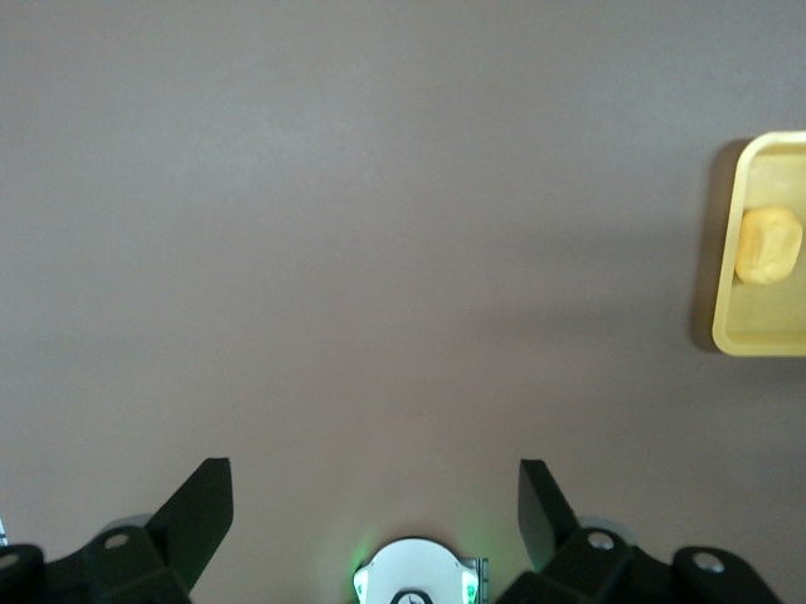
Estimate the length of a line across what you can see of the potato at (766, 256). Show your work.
Real size ≈ 8.7 cm
Edges: (762, 285), (775, 207)
Size in the image = √((775 − 762)² + (285 − 207)²) = 79 px
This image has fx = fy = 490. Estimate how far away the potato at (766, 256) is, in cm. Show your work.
Depth = focal length × real size / size in the image = 490 × 8.7 / 79 = 54.0 cm
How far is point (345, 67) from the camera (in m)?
0.548
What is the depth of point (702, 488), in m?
0.650
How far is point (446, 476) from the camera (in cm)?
67.4
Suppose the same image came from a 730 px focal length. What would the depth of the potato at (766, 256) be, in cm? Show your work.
Depth = focal length × real size / size in the image = 730 × 8.7 / 79 = 80.4 cm
